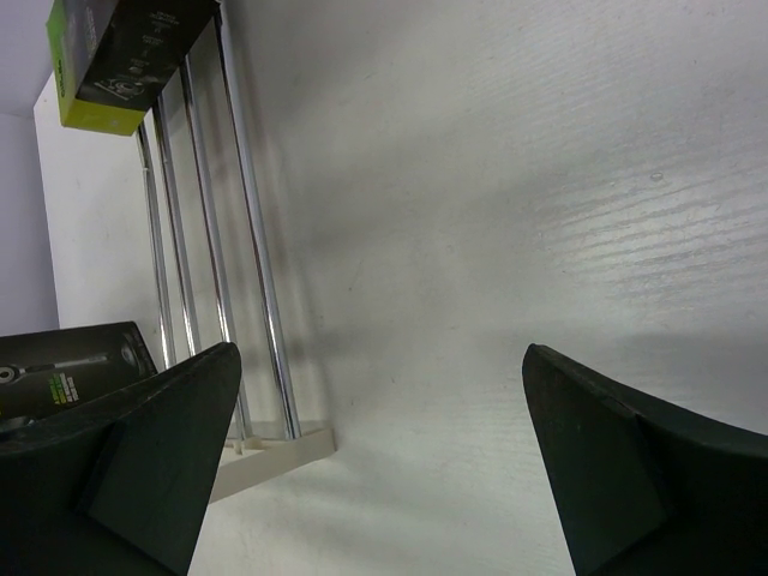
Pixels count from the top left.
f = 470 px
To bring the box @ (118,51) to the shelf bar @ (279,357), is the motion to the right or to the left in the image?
right
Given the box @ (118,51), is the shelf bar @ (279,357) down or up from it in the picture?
down
